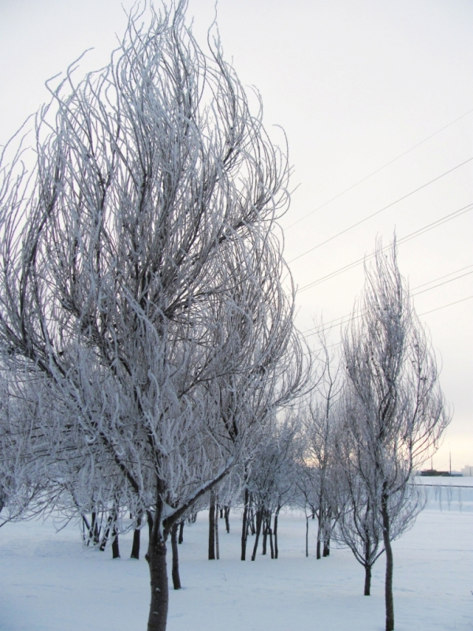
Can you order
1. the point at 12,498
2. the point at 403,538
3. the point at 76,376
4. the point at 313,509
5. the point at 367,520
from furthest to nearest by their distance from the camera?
the point at 403,538, the point at 313,509, the point at 367,520, the point at 12,498, the point at 76,376

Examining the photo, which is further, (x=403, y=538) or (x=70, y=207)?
(x=403, y=538)

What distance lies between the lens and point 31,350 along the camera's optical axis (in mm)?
4047

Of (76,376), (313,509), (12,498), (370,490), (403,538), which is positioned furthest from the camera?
(403,538)

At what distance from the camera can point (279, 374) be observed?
497 centimetres

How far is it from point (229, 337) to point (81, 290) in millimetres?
1383

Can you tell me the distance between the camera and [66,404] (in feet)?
13.3

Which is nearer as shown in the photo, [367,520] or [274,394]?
[274,394]

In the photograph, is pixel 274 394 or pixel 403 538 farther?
pixel 403 538

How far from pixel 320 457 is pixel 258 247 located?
17.0m

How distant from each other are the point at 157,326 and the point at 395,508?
7932 millimetres

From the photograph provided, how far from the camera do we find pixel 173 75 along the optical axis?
15.5 ft

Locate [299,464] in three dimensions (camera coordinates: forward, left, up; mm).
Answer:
(22219, -2921, -6927)

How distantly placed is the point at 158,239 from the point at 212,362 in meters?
1.24

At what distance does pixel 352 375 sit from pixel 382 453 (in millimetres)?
1659

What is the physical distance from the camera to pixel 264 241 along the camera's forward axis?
4.70 m

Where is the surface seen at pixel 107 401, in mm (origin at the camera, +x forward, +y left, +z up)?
(4109, 1111, -744)

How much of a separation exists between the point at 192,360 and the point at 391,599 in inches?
304

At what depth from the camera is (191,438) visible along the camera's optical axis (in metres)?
4.74

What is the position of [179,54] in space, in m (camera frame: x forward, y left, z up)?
(4.73, 0.57, 2.59)

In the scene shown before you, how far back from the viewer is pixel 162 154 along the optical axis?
4250mm

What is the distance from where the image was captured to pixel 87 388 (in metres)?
3.91

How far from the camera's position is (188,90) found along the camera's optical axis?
4.72 m
